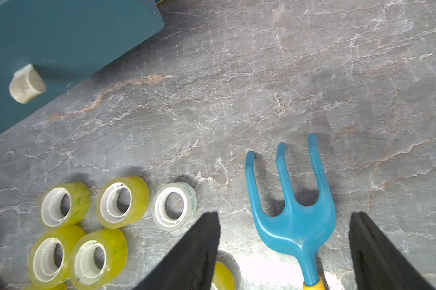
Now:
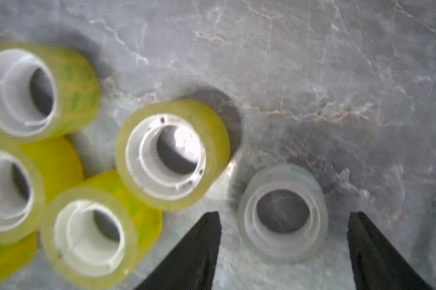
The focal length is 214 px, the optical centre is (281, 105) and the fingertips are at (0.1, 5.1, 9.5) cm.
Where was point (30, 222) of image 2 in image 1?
[62, 270]
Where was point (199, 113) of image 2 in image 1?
[130, 178]
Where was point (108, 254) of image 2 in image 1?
[100, 270]
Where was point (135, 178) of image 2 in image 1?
[106, 219]
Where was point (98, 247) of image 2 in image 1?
[96, 272]
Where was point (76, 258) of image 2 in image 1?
[86, 278]
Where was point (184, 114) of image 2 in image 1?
[123, 181]
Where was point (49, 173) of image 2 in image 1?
[71, 241]
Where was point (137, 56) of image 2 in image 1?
[103, 170]
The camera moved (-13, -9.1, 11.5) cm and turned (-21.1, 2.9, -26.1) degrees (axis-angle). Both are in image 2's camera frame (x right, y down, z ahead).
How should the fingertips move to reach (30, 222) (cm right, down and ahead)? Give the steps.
In image 1: (62, 270)
Lens distortion: small, but non-square pixels can throw off triangulation
Depth by eye ≈ 9.8 cm
Right of the camera ≈ -11.5 cm
Down from the camera ≈ 5.0 cm
From the fingertips = (right, down, depth) − fingertips = (-11.5, 5.0, 9.8) − (0.1, 5.1, 9.5) = (-11.6, -0.1, 0.3) cm
Would the fingertips close on that exact spot? no
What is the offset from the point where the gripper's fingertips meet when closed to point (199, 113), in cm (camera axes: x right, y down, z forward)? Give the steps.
In image 1: (130, 178)
Lens distortion: small, but non-square pixels can throw off triangulation
Depth by eye ≈ 9.4 cm
Right of the camera = (x − centre x) × depth ÷ focal length = (199 − 281) × 9.4 ÷ 214 = -3.6 cm
Down from the camera = (y − centre y) × depth ÷ focal length = (113 − 105) × 9.4 ÷ 214 = 0.4 cm
From the fingertips = (right, down, depth) − fingertips = (-3.6, 0.4, 9.4) − (0.1, 5.1, 9.5) = (-3.7, -4.7, -0.1) cm
Would the fingertips close on that exact spot? no
